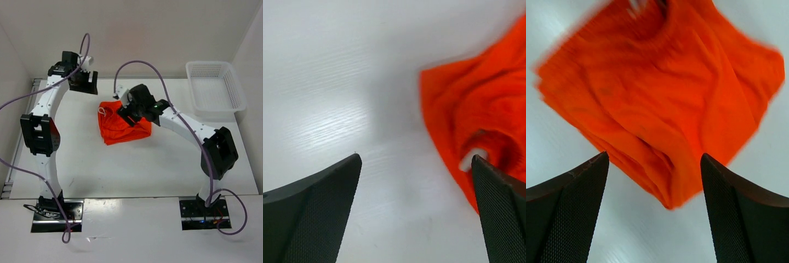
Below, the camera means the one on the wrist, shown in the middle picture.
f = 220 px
the shorts at (522, 98) left-right offset from the fingertips:
Right by 13.8 cm
approach-axis distance from fingertips to the shorts at (522, 98):
13.9 cm
